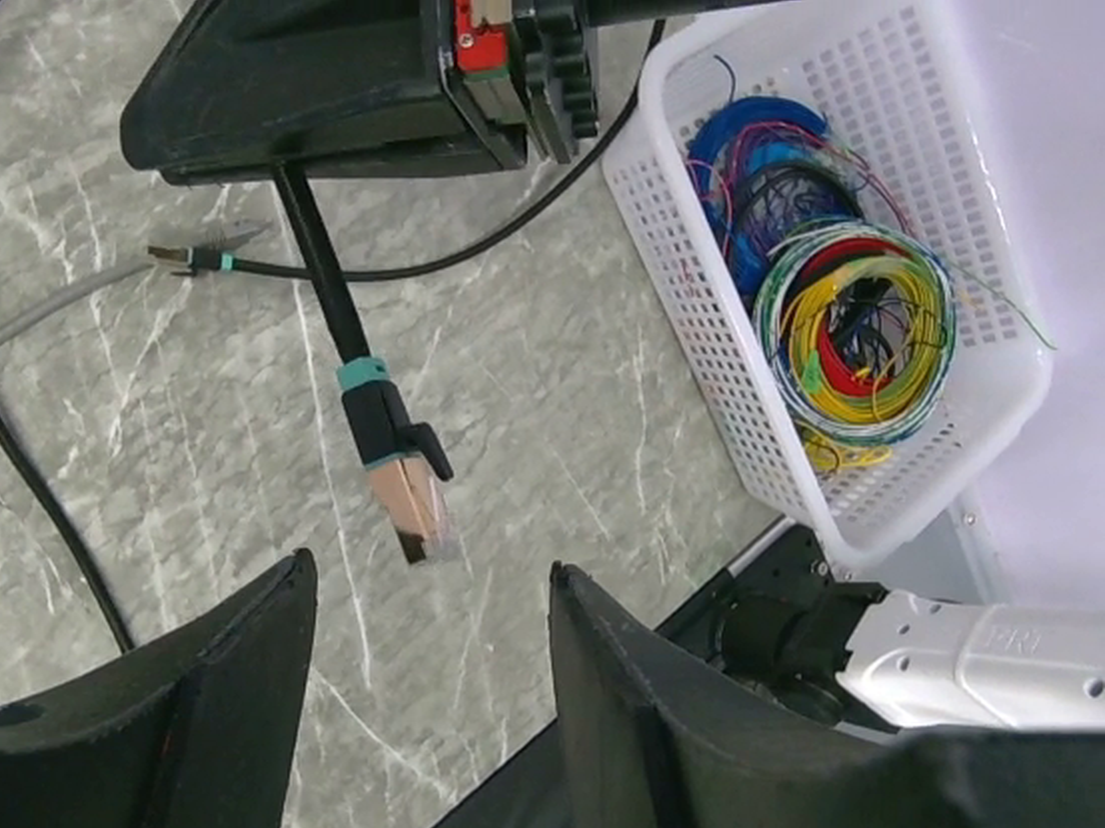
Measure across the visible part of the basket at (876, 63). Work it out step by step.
Physical size ≈ 24.9 cm
Opposite edges: (675, 329), (1002, 218)
Size in the image = √((1002 − 675)² + (329 − 218)²) = 345 px
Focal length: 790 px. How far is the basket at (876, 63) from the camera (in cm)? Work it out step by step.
Depth = focal length × physical size ÷ size in the image = 790 × 24.9 ÷ 345 = 57.0 cm
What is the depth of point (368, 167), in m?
0.175
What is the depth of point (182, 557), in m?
0.429
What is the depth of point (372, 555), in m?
0.475
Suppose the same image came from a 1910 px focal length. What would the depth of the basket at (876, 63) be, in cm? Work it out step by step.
Depth = focal length × physical size ÷ size in the image = 1910 × 24.9 ÷ 345 = 137.9 cm
